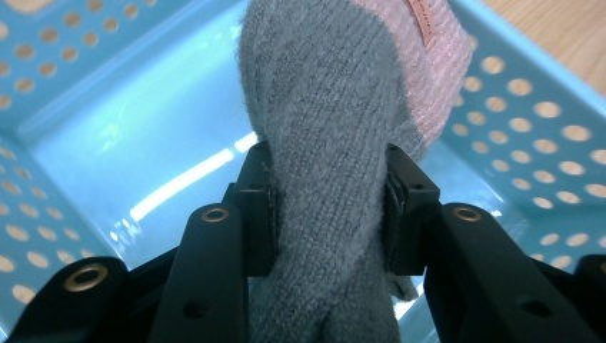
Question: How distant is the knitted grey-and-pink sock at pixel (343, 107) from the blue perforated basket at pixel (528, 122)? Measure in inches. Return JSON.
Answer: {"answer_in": 4.4}

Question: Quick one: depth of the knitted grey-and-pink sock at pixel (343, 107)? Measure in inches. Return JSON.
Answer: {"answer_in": 3.4}

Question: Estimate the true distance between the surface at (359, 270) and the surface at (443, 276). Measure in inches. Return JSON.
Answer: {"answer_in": 0.9}

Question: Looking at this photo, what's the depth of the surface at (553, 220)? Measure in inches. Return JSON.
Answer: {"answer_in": 6.8}

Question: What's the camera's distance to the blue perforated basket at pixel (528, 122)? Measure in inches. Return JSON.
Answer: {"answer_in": 5.7}

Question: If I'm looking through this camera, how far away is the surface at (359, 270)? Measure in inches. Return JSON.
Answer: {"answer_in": 3.3}

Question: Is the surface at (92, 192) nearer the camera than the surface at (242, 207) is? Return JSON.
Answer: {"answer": false}

